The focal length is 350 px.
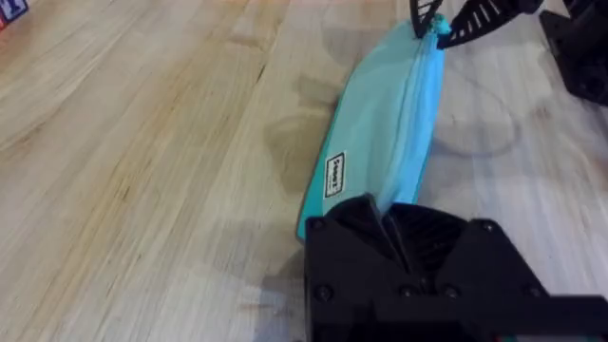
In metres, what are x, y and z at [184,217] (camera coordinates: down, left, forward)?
(0.030, 0.084, 0.249)

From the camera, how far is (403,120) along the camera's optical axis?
217 millimetres

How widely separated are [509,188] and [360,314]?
0.990 ft

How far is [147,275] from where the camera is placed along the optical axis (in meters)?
0.223

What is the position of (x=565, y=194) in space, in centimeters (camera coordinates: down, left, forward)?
(2.0, -26.7, 35.0)

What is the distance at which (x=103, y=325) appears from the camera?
0.203 metres

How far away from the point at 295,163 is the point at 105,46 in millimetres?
212

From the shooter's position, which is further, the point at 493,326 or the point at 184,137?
the point at 184,137

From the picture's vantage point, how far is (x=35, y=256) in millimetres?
216

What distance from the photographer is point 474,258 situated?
0.380 feet

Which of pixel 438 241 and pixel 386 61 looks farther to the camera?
pixel 386 61

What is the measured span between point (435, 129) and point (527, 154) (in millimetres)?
107

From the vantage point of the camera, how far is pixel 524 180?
0.348 m

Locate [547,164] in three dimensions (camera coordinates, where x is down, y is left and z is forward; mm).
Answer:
(-11, -263, 369)

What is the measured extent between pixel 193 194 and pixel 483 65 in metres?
0.402

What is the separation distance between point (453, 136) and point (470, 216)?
9.4 cm

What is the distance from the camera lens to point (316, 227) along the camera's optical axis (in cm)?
13.7

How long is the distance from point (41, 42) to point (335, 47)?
0.942 feet

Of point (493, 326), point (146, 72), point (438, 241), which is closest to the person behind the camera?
point (493, 326)

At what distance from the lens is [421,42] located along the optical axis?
26.3cm

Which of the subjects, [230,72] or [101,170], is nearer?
[101,170]

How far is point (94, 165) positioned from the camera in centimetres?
25.7

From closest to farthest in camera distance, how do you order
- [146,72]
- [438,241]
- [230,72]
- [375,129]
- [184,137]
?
[438,241]
[375,129]
[184,137]
[146,72]
[230,72]
